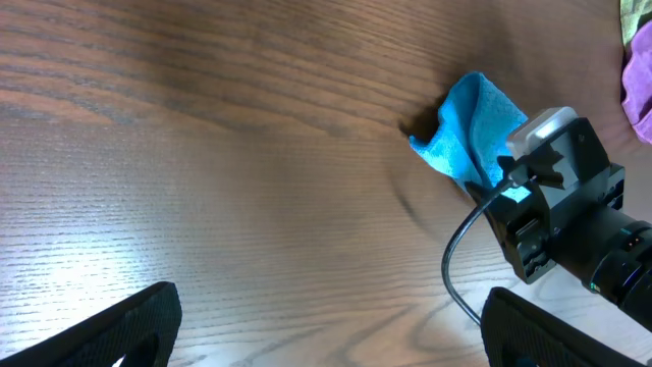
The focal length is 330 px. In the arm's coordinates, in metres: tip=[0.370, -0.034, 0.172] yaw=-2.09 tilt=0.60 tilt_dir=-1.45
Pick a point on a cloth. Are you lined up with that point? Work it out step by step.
Cloth: pixel (481, 116)
Spot straight below the gripper: (213, 202)
Offset right in the picture: about 0.263 m
Offset up in the picture: about 0.076 m
Picture right, in the arm's axes = (cos(yaw), sin(yaw)) = (cos(-2.09), sin(-2.09)) = (-0.496, -0.868)
Picture up, in the arm's axes = (-sin(yaw), cos(yaw)) = (0.868, -0.496)
Move = offset right * picture right + offset up * picture up = 0.263 * (-0.496, -0.868) + 0.076 * (0.868, -0.496) = (-0.064, -0.266) m
Goal = tip + move = (0.370, -0.034) + (-0.064, -0.266) = (0.306, -0.300) m
Length of the move = sqrt((-0.064)^2 + (-0.266)^2) = 0.274 m
Lined up (within 0.02 m)? 0.274 >= 0.02, so no
